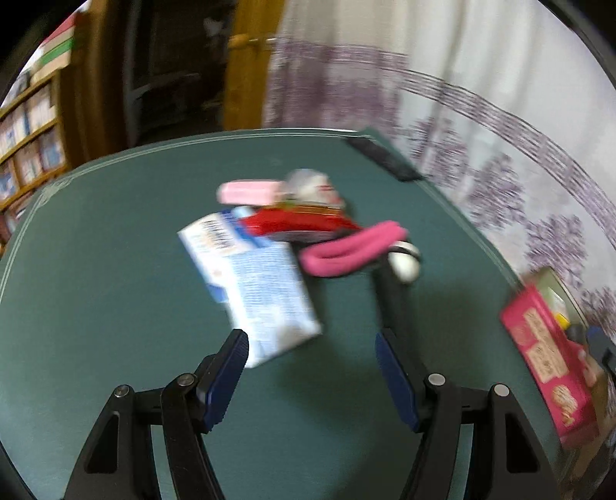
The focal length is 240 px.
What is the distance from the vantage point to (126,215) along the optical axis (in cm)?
20.7

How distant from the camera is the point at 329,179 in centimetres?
32.1

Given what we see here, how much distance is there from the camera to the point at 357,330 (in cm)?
18.2

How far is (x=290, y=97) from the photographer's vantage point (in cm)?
47.8

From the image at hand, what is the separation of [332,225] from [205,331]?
139mm

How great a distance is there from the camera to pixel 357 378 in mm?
157

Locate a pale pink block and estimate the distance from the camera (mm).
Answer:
(246,192), 216 mm

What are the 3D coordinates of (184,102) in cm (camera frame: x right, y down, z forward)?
(-156.1, -205.0, 203.7)

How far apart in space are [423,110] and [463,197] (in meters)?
0.18

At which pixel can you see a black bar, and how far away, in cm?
(389, 296), 18.6 cm

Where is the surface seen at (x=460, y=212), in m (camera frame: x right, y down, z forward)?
(0.271, -0.106, 0.361)

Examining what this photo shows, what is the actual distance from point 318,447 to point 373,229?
0.20 metres

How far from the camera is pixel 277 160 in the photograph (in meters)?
0.33

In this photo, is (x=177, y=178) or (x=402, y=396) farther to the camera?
(x=177, y=178)

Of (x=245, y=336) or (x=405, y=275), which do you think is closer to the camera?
(x=245, y=336)

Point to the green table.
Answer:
(96, 288)

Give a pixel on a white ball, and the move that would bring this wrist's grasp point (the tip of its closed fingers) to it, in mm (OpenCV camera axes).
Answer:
(404, 265), offset (85, -39, 76)

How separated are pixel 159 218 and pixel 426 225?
33.7cm

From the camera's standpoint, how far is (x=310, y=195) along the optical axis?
214 mm

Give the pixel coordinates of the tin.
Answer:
(546,357)

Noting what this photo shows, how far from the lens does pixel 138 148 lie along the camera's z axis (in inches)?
11.83

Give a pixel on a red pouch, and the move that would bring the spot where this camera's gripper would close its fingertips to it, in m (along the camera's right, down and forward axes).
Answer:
[296,222], offset (-0.012, -0.072, 0.054)
